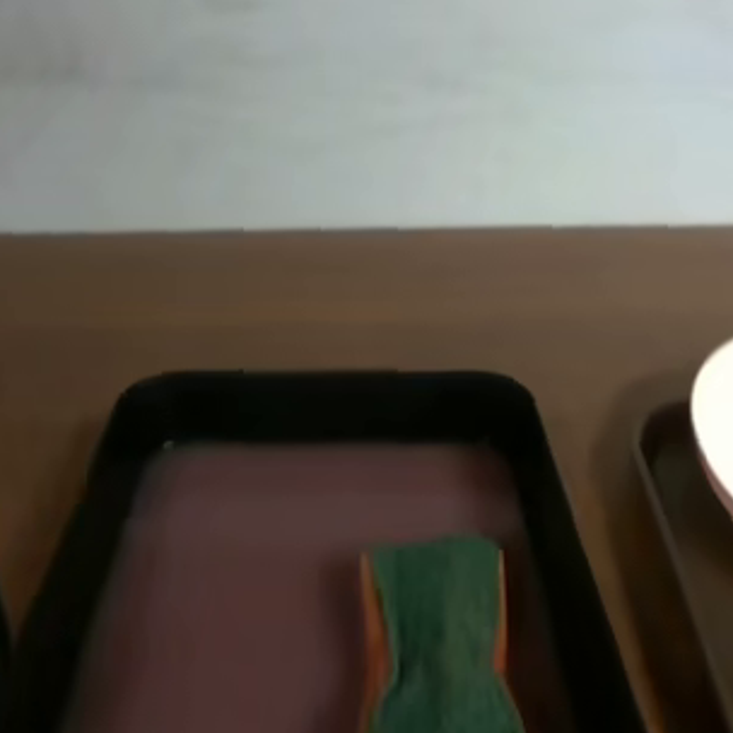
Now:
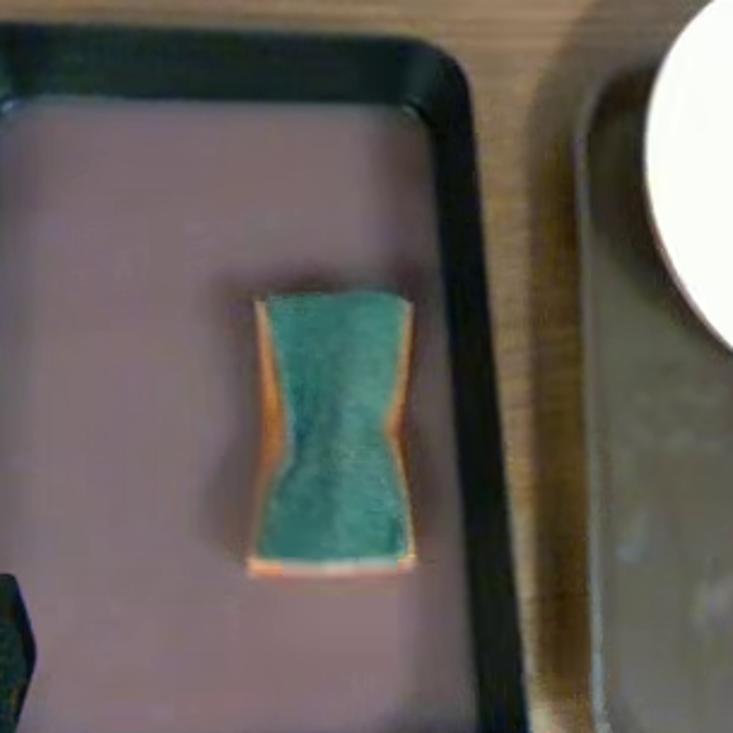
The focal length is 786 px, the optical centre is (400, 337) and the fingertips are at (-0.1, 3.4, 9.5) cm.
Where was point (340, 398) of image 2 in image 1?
[442, 619]
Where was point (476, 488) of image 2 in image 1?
[599, 731]
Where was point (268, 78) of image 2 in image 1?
[370, 422]
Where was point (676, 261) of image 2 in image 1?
out of view
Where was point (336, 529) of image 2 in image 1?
out of view
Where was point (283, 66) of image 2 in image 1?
[381, 409]
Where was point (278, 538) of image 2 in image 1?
out of view
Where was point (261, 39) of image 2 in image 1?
[368, 378]
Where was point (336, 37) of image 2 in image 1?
[426, 373]
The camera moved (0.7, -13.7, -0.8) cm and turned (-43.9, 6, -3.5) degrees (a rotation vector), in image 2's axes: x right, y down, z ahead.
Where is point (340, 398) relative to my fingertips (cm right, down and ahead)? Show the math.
Same point in image 1: (442, 619)
Lens distortion: small
Corrected for the turn = (442, 619) rotated by (43.9, -6, 3.5) degrees = (357, -16)
Shift in y = -16 - 398 = -414 px
Pixels from centre = -16 - 337 = -353 px
Depth = (focal length · move down - pixels from centre · move ahead) / shift = (786 · (-13.7) - (-353) · (-0.8)) / (-414) = (-10768.2 - 282.4) / (-414) = -11050.6 / (-414) = 26.7 cm
Right of the camera = (x - centre x) · depth / focal length = (340 - 400) · 26.7 / 786 = -2.0 cm
Down from the camera = (y - centre y) · depth / focal length = (398 - 337) · 26.7 / 786 = 2.1 cm
From the fingertips = (right, down, depth) - fingertips = (-2.0, 2.1, 26.7) - (-0.1, 3.4, 9.5) = (-1.9, -1.3, 17.2) cm
Between the fingers? no
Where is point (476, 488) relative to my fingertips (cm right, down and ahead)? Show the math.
Same point in image 1: (599, 731)
Lens distortion: small
Corrected for the turn = (599, 731) rotated by (43.9, -6, 3.5) degrees = (495, 99)
Shift in y = 99 - 488 = -389 px
Pixels from centre = 99 - 337 = -238 px
Depth = (focal length · move down - pixels from centre · move ahead) / shift = (786 · (-13.7) - (-238) · (-0.8)) / (-389) = (-10768.2 - 190.4) / (-389) = -10958.6 / (-389) = 28.2 cm
Right of the camera = (x - centre x) · depth / focal length = (476 - 400) · 28.2 / 786 = 2.7 cm
Down from the camera = (y - centre y) · depth / focal length = (488 - 337) · 28.2 / 786 = 5.4 cm
From the fingertips = (right, down, depth) - fingertips = (2.7, 5.4, 28.2) - (-0.1, 3.4, 9.5) = (2.8, 2.0, 18.7) cm
Between the fingers? no
